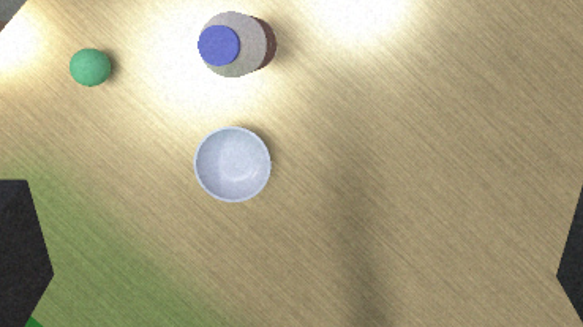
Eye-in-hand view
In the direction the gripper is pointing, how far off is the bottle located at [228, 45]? approximately 28 cm
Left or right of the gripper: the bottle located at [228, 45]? left
